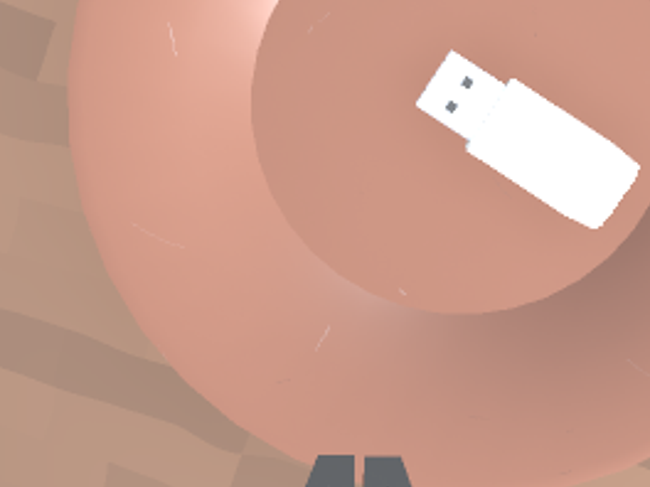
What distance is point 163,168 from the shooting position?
0.658ft

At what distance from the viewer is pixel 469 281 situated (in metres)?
0.206

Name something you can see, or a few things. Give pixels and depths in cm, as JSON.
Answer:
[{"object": "USB stick", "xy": [530, 141], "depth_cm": 19.0}]

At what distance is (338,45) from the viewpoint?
201 millimetres

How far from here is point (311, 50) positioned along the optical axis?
0.660 ft

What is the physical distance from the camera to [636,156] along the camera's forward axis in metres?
0.198

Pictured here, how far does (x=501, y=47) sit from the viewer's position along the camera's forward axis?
0.197m
